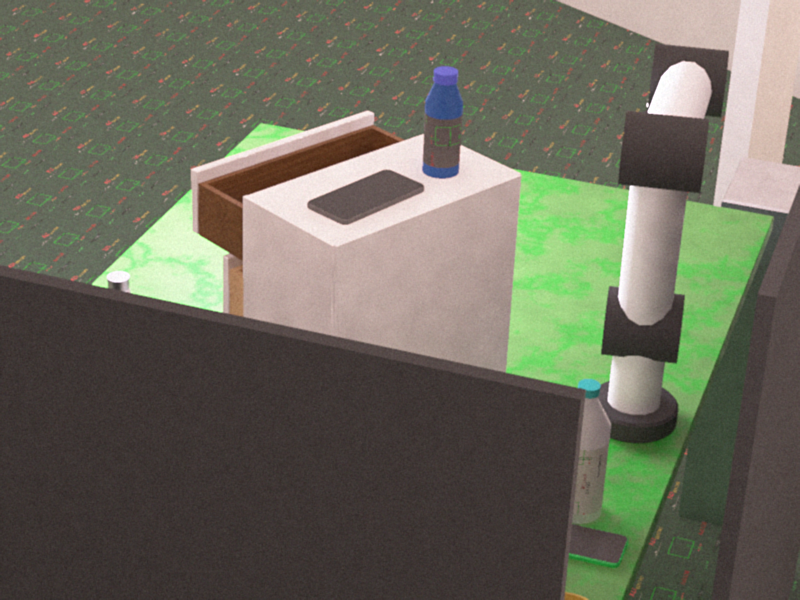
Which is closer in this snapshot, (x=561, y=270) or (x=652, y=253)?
(x=652, y=253)

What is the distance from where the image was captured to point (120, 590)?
82.39 inches

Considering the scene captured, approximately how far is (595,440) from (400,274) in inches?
16.00

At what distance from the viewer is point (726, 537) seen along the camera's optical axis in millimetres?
2154

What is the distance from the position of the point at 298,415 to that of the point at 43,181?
11.533 feet

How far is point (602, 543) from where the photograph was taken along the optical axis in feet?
8.33

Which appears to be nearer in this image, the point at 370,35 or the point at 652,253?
the point at 652,253

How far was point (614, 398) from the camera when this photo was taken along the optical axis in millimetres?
2784

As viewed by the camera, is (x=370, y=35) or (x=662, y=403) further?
(x=370, y=35)

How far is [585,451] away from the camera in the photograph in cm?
253.2

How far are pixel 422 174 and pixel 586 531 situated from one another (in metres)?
0.56

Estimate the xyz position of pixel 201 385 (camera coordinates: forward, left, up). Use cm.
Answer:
(192.1, 20.4, -8.8)

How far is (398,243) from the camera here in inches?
89.93

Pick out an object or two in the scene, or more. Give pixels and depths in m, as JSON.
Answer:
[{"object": "phone", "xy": [365, 196], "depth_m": 2.310}]

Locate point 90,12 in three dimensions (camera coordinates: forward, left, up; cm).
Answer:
(643.0, 106.4, 98.8)

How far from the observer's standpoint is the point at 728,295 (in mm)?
3184

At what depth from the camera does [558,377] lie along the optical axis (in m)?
2.93

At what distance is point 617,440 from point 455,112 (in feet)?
2.20
